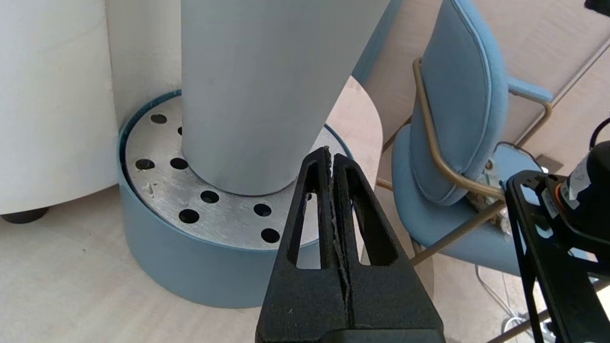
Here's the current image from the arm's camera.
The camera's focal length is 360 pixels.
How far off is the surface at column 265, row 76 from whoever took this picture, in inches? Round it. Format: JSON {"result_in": 5}
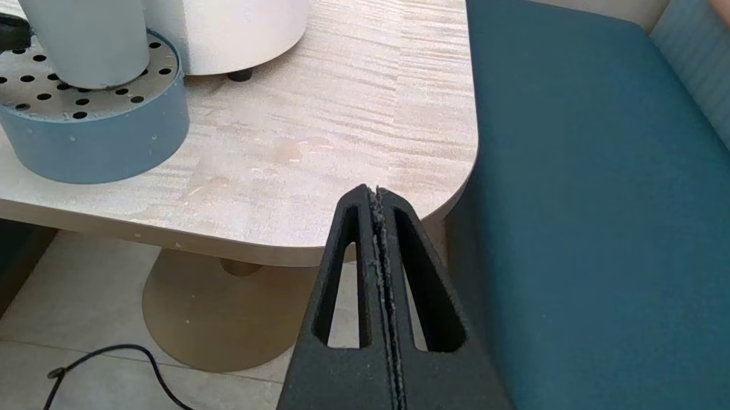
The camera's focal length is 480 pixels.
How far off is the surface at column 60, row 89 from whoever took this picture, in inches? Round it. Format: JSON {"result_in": 11}
